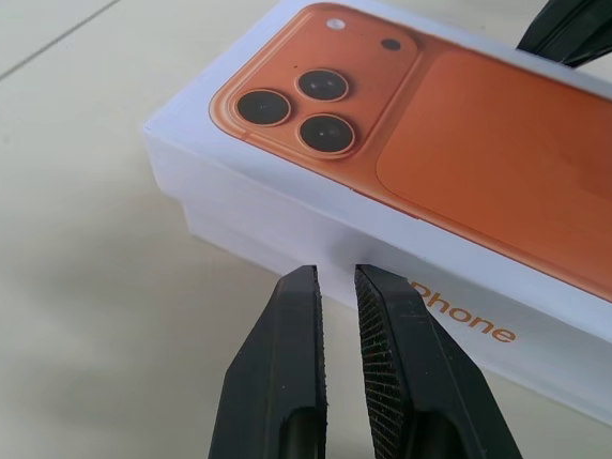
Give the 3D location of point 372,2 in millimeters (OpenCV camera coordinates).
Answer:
(23, -78, 147)

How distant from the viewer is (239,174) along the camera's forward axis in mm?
101

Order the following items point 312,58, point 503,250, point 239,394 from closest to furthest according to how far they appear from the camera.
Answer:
point 239,394 → point 503,250 → point 312,58

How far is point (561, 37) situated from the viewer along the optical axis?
0.460 ft

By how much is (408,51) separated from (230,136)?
0.065 m

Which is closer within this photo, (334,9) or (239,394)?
(239,394)

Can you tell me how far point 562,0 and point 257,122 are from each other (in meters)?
0.111

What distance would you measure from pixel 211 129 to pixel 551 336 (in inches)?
3.68

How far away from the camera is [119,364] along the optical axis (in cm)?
12.1

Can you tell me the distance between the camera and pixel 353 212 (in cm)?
9.6

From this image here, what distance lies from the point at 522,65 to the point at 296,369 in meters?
0.123

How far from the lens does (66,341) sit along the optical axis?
0.123 meters

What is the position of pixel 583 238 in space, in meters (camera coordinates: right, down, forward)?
(0.064, 0.002, 0.097)

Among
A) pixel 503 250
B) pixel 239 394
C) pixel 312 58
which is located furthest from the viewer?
pixel 312 58

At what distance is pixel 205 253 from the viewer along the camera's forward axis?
0.145m

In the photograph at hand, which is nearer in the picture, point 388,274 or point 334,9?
point 388,274

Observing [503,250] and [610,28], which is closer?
[503,250]

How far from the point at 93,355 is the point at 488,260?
0.111 m

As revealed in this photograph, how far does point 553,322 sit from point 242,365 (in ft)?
0.217

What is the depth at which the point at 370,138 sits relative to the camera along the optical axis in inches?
4.26

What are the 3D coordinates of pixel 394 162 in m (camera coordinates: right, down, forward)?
(0.022, -0.016, 0.104)

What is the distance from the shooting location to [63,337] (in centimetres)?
12.4

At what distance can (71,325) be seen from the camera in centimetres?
12.6
